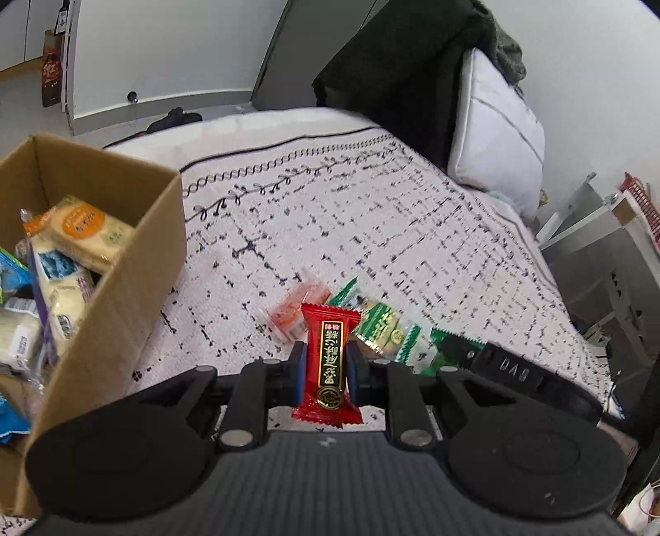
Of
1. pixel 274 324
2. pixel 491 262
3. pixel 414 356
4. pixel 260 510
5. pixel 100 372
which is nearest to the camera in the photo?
pixel 260 510

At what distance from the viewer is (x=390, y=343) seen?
22.3 cm

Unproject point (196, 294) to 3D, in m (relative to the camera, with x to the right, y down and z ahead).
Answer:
(-0.096, 0.014, 0.210)

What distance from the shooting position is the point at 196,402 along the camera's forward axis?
7.3 cm

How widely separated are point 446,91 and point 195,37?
3.417 feet

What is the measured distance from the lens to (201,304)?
20.7cm

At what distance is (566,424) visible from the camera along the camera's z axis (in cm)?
5.2

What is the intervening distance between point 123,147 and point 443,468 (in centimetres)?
37.4

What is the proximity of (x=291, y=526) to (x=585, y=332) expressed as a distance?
822 millimetres

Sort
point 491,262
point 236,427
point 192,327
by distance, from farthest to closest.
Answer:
point 491,262 → point 192,327 → point 236,427

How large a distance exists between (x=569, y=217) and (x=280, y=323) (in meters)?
0.860

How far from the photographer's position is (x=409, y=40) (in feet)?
1.256

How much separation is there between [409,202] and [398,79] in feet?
0.753

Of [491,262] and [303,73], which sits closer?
[491,262]

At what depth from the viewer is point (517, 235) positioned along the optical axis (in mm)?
425

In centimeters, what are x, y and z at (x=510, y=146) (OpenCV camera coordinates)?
(34.9, -24.5, 47.0)

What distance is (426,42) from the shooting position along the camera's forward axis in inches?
14.71

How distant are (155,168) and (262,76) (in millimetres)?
1423

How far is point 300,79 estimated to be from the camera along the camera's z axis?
1110 mm

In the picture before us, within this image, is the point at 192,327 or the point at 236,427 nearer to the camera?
the point at 236,427

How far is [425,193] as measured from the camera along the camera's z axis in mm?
419

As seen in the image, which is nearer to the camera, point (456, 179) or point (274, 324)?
point (274, 324)

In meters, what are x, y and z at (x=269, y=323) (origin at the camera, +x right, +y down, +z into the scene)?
(-0.042, 0.035, 0.220)
